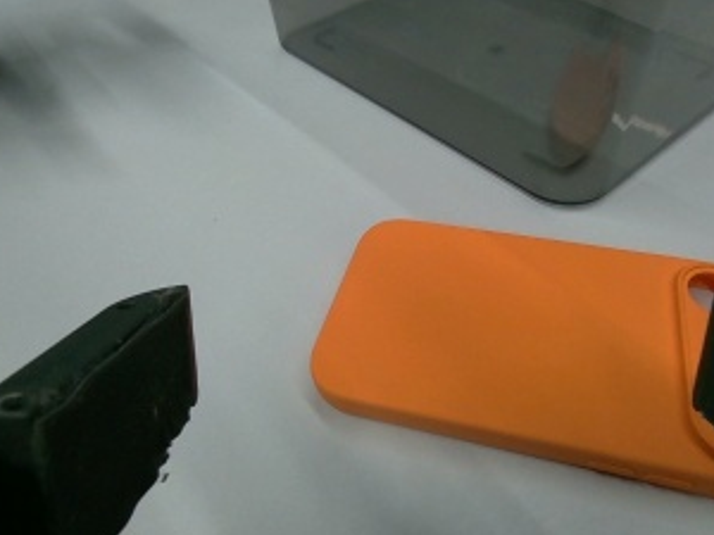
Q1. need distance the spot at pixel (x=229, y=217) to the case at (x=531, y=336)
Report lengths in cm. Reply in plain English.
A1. Measured in 3D, the distance from the spot at pixel (x=229, y=217) to the case at (x=531, y=336) is 13.3 centimetres.

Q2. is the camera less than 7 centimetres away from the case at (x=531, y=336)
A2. Nope

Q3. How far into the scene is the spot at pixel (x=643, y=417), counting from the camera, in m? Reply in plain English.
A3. Seen from the camera, the spot at pixel (x=643, y=417) lies at a depth of 0.131 metres.

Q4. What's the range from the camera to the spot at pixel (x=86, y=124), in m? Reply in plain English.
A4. Measured from the camera, the spot at pixel (x=86, y=124) is 0.286 metres away.

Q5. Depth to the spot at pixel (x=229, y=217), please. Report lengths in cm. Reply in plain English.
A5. The z-distance from the camera to the spot at pixel (x=229, y=217) is 22.1 centimetres.

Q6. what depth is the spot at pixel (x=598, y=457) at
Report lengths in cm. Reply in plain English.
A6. The spot at pixel (x=598, y=457) sits 12.8 centimetres from the camera.

